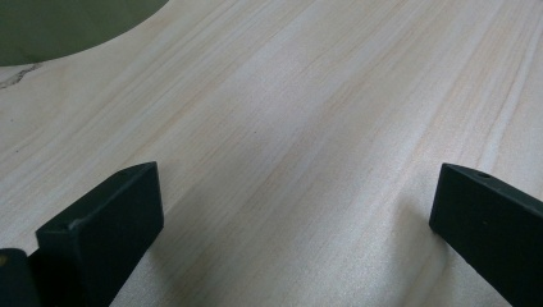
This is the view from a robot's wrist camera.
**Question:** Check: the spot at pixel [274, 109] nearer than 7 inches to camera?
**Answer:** yep

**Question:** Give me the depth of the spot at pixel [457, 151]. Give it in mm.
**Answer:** 110 millimeters

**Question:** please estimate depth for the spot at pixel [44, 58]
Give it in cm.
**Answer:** 13.0 centimeters

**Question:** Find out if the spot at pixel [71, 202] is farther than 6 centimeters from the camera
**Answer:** yep

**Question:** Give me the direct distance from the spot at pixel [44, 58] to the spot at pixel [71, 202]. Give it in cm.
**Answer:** 7.8 centimeters

